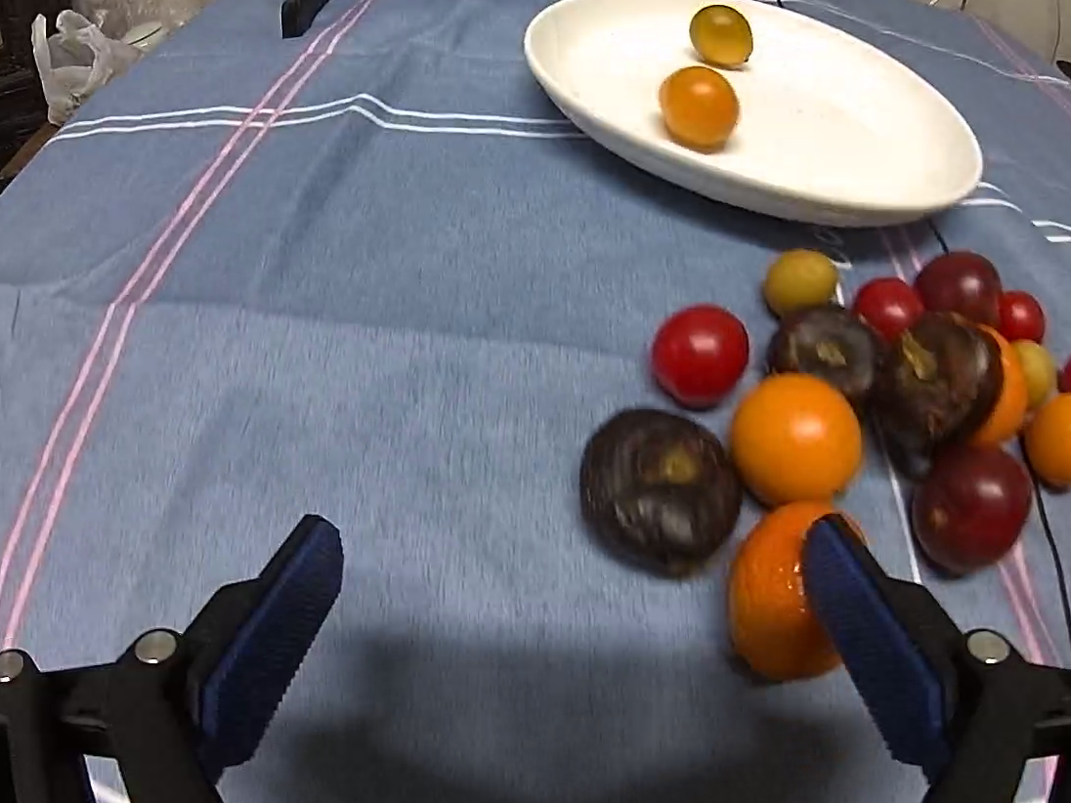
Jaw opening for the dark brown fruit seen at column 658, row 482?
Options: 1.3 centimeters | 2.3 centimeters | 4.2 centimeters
4.2 centimeters
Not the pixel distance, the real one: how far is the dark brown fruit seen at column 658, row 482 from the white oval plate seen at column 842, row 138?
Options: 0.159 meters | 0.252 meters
0.252 meters
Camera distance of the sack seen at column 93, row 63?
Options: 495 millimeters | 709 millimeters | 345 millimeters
709 millimeters
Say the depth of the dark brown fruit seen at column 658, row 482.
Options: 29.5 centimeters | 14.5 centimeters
14.5 centimeters
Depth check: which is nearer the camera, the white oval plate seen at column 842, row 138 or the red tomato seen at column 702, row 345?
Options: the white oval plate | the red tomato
the red tomato
